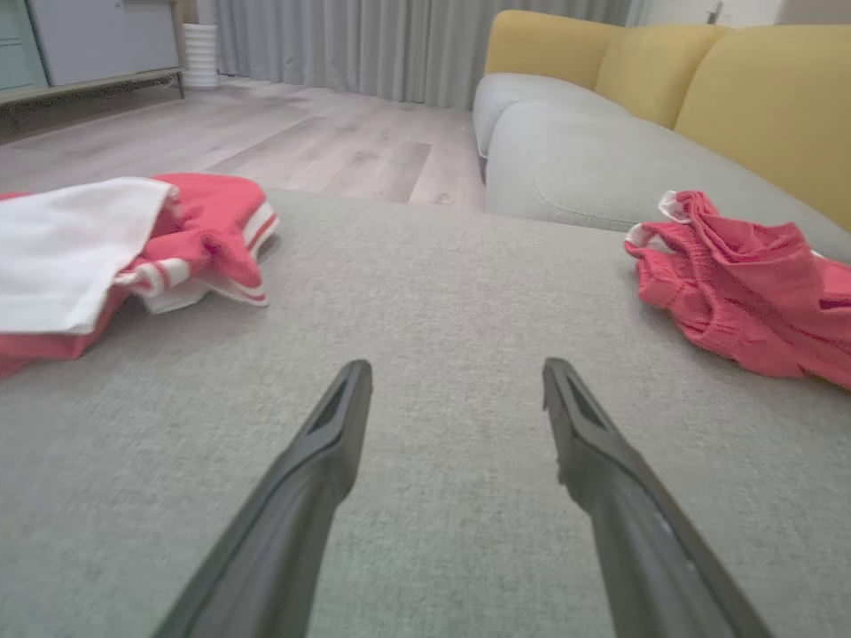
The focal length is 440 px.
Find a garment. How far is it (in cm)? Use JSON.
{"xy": [792, 300], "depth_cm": 21.2}
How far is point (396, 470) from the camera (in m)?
0.169
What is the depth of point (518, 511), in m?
0.161
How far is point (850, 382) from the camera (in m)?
0.220
